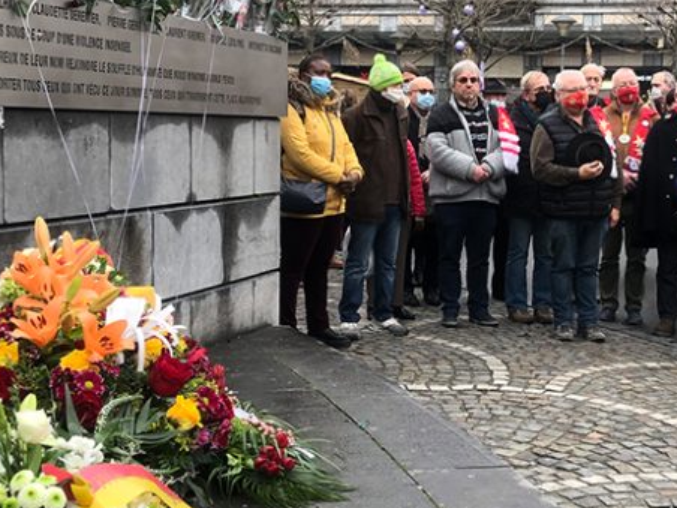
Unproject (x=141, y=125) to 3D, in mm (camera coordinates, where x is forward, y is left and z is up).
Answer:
(6537, 1066, 700)

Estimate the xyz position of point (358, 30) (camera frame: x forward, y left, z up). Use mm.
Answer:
(50952, -890, 9558)

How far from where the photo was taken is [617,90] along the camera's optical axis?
10602 mm

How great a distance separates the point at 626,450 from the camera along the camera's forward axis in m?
5.81

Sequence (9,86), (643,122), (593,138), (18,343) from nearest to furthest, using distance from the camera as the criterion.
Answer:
(18,343), (9,86), (593,138), (643,122)

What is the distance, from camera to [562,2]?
4982cm

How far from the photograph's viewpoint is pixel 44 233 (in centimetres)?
363

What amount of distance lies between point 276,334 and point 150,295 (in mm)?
4167

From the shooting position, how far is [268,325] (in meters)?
8.38

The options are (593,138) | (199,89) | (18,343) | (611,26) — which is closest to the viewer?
(18,343)

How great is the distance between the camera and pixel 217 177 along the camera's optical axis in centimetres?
758

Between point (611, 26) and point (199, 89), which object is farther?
point (611, 26)

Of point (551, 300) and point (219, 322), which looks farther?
point (551, 300)

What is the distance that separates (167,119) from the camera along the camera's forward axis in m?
6.95

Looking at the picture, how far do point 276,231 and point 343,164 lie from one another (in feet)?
2.28

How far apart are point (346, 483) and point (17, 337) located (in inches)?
57.9

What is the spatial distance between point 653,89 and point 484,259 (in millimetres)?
3150

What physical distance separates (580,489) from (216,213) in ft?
10.8

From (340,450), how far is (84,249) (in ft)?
5.10

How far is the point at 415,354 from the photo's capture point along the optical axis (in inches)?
325

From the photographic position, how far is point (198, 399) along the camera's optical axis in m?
3.58

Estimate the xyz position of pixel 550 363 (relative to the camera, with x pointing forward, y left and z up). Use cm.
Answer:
(805, -145, -75)

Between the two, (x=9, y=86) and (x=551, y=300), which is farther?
(x=551, y=300)
